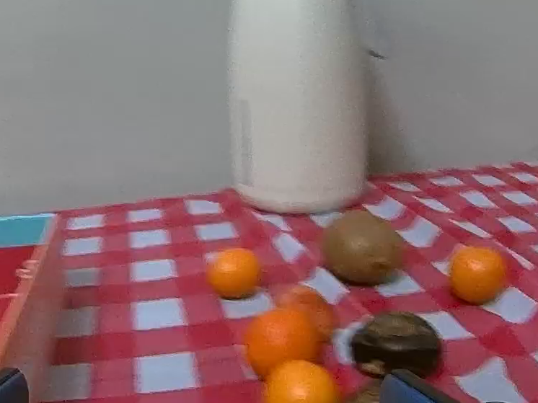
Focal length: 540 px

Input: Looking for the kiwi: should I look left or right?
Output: right
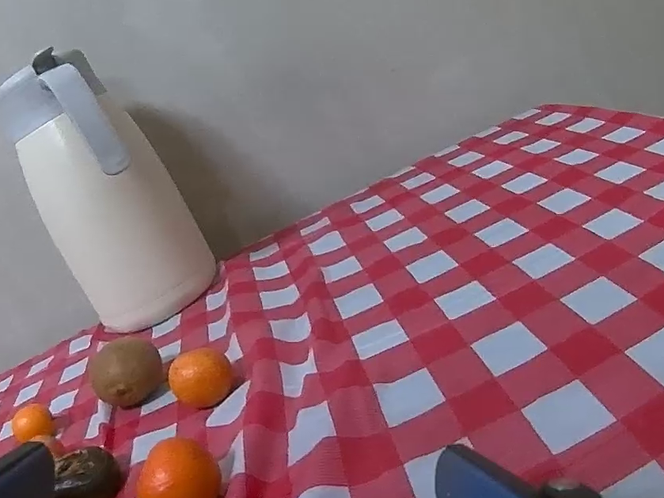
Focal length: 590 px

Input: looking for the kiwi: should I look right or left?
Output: left
